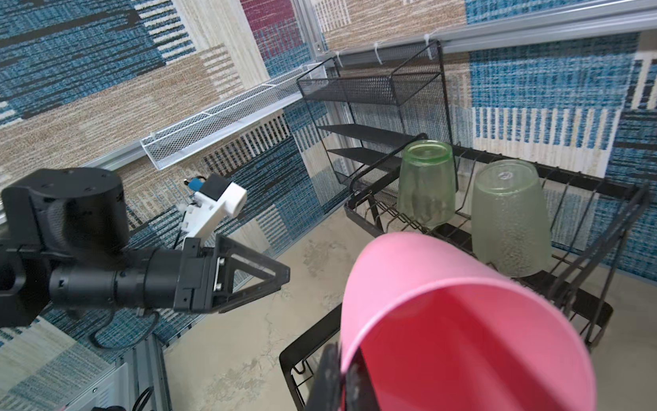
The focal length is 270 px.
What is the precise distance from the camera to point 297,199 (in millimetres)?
866

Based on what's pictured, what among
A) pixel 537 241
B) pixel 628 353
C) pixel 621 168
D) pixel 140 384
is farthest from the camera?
pixel 140 384

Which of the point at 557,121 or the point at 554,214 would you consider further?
the point at 554,214

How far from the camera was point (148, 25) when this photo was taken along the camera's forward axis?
0.556 meters

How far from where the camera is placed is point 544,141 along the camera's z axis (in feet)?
1.471

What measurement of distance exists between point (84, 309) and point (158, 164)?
37.1 cm

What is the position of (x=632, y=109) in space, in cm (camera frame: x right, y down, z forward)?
(41.4, -12.1, 34.5)

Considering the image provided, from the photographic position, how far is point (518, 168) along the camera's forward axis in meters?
0.254

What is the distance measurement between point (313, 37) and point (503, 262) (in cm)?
70.4

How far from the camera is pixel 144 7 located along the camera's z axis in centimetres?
54.6

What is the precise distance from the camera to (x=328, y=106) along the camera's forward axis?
83.9 cm

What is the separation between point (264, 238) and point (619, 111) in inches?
31.40

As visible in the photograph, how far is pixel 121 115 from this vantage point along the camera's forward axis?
1.865 feet

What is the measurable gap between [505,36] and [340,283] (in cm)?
51.4

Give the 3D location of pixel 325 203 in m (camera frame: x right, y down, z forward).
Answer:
(-0.008, -0.006, 0.935)

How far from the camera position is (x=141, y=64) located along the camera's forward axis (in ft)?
1.854

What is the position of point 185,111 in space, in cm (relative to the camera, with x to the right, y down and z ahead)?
(-32.6, -20.1, 63.1)

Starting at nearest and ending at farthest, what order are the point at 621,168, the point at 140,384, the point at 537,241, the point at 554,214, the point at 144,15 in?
1. the point at 537,241
2. the point at 621,168
3. the point at 554,214
4. the point at 144,15
5. the point at 140,384

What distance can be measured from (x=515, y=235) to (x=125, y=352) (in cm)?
87.6

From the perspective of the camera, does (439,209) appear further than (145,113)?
No

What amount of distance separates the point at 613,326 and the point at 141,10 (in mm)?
960

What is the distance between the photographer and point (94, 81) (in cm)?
53.3

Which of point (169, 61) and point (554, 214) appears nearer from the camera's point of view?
point (554, 214)
